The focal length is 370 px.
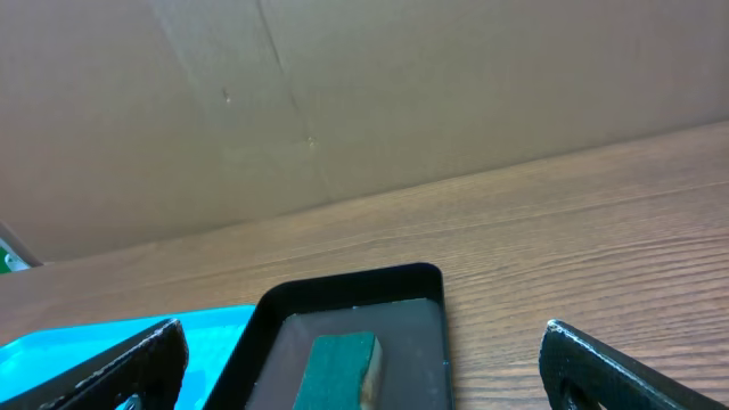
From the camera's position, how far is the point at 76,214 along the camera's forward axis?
750mm

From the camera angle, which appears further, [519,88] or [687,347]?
[519,88]

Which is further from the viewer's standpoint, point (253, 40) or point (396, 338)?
point (253, 40)

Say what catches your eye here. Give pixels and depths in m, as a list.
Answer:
- sponge (337, 370): 0.282 m

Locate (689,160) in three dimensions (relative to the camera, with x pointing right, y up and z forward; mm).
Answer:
(421, 56, 469)

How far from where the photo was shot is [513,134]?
581mm

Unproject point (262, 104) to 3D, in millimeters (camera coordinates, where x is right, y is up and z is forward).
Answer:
(-157, 158, 587)

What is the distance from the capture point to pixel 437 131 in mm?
589

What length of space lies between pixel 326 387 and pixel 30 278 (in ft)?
2.654

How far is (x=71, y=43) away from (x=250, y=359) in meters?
0.572

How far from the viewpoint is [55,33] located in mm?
564

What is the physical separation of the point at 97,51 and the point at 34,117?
20.0 centimetres

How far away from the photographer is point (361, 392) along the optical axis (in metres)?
0.260

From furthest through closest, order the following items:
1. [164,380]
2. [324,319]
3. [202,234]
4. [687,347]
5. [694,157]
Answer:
[202,234], [694,157], [324,319], [687,347], [164,380]

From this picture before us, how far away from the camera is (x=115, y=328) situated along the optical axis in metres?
0.466

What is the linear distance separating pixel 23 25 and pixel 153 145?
0.244 m

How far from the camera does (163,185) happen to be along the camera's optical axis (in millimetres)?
684

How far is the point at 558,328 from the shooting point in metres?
0.088
